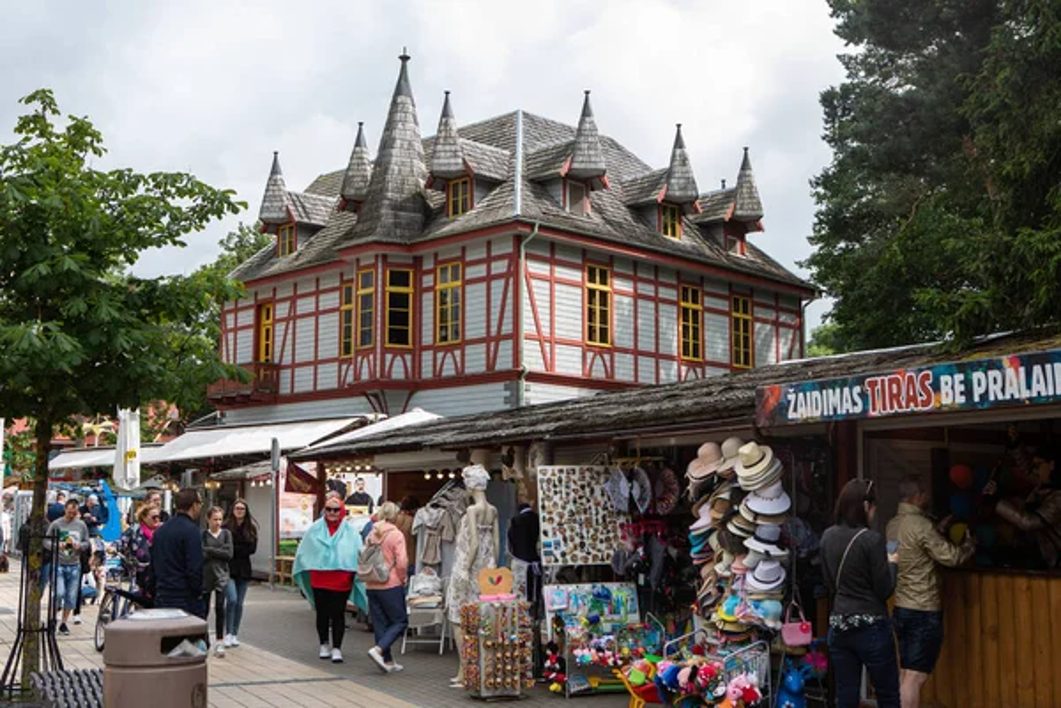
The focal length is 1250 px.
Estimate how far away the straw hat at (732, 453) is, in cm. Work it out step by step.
Edges: (735, 436), (720, 473)
Physical span: about 33.3 cm
Apparent span = sqrt((735 - 720)^2 + (473 - 436)^2) = 40 px
Distance from the camera = focal length * physical span / apparent span = 1250 * 33.3 / 40 = 1040.6 cm
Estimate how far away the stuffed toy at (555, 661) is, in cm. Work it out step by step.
Edges: (551, 641), (549, 684)
Physical span: about 40.0 cm
Apparent span = sqrt((551 - 549)^2 + (684 - 641)^2) = 43 px
Distance from the camera = focal length * physical span / apparent span = 1250 * 40.0 / 43 = 1162.8 cm
